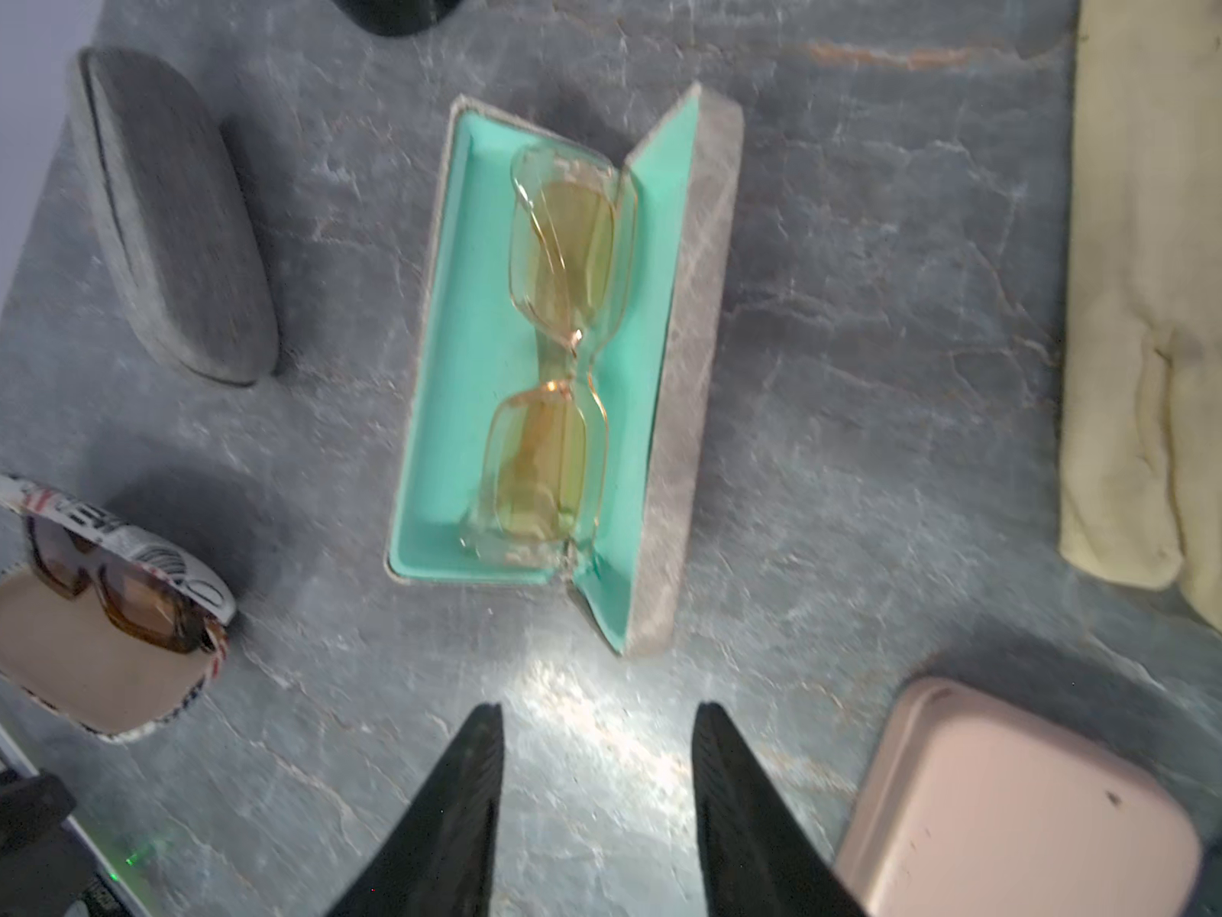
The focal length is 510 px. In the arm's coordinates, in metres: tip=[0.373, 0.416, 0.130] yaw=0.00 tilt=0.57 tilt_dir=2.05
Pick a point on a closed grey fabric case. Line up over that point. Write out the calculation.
Closed grey fabric case: at (173, 215)
Where the gripper would land: (650, 640)
Error right in the picture ≈ -0.213 m
Error up in the picture ≈ 0.148 m
Picture right, in the arm's axes = (cos(yaw), sin(yaw)) = (cos(0.00), sin(0.00)) = (1.000, 0.000)
Picture up, in the arm's axes = (-sin(yaw), cos(yaw)) = (0.000, 1.000)
Move = error right · picture right + error up · picture up = -0.213 · (1.000, 0.000) + 0.148 · (0.000, 1.000) = (-0.213, 0.148) m
New position = tip + move = (0.373, 0.416) + (-0.213, 0.148) = (0.160, 0.564) m
Distance to move = √((-0.213)² + 0.148²) = 0.259 m
Lined up before the move (within 0.02 m)? 0.259 ≥ 0.02, so no
